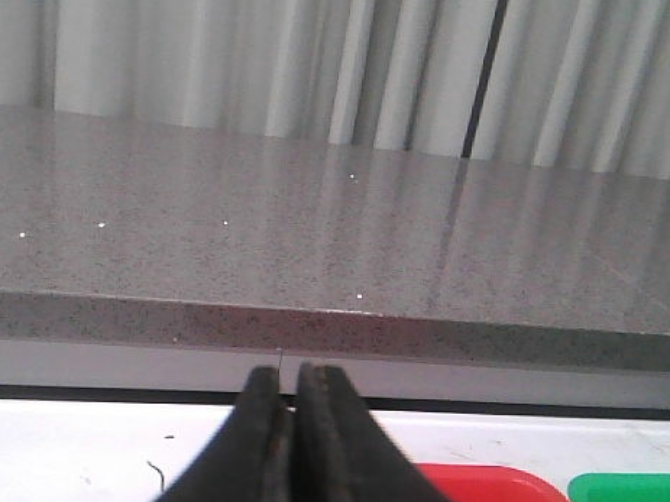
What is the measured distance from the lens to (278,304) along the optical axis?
1.885 ft

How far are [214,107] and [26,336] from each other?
69.4 centimetres

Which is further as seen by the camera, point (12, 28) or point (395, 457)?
point (12, 28)

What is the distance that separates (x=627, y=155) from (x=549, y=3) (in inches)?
13.20

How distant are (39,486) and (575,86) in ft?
3.596

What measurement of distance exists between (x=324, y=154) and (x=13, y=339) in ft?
2.215

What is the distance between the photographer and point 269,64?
1153 millimetres

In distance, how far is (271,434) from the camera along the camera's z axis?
98 mm

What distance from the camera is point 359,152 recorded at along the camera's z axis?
1.176 metres

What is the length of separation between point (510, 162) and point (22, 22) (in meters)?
0.843

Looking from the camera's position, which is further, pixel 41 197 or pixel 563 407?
pixel 41 197

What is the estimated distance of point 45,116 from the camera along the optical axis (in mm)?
1072

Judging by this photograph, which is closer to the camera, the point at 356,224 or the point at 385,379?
the point at 385,379

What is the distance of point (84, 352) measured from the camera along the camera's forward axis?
0.558 metres

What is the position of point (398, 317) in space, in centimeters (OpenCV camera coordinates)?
(5.3, 5.5, 59.1)

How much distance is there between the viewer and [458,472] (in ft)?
1.670

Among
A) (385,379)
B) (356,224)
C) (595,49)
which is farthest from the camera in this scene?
(595,49)

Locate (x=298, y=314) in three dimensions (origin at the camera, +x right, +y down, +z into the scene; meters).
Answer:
(-0.029, 0.052, 0.574)

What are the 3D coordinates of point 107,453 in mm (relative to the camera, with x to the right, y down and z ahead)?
(-167, 149, 515)

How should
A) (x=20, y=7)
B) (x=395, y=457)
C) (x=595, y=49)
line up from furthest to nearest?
(x=595, y=49), (x=20, y=7), (x=395, y=457)

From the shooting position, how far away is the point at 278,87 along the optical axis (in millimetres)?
1158

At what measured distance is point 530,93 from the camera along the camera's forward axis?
1.267 m

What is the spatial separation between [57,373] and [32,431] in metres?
0.054
